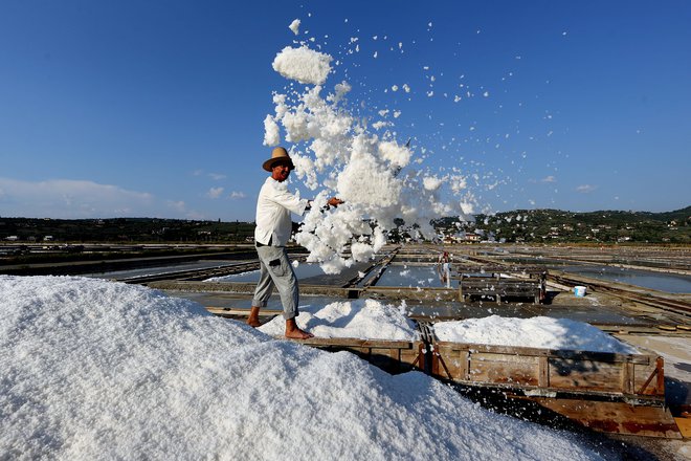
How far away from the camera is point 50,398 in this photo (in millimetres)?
1734

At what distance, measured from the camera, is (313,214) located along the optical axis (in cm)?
434

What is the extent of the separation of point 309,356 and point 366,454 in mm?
828

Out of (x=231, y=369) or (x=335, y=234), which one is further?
(x=335, y=234)

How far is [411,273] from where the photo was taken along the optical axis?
570 inches

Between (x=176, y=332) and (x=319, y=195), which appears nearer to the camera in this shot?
(x=176, y=332)

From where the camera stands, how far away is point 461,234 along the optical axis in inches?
196

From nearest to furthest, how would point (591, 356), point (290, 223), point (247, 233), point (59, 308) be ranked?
point (59, 308)
point (591, 356)
point (290, 223)
point (247, 233)

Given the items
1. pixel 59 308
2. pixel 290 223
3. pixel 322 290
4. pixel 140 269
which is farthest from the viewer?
pixel 140 269

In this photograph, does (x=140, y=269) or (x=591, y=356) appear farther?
(x=140, y=269)

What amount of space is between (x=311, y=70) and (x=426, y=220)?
2247 mm

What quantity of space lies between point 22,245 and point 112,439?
142 feet

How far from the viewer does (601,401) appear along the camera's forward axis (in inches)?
112

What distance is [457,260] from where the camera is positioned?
21.9m

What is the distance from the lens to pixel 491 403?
9.47 feet

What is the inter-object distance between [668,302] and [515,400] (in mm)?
7590

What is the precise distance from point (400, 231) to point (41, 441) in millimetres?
3805

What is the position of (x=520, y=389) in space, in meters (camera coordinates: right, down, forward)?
(1.34, 1.21, 2.91)

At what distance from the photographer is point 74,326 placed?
7.45 feet

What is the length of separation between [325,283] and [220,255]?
16497 millimetres

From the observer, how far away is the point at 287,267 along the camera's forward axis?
343 centimetres

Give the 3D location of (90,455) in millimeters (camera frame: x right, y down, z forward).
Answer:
(-1007, 887, 1508)

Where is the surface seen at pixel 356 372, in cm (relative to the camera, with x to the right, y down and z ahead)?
(6, 81, 217)
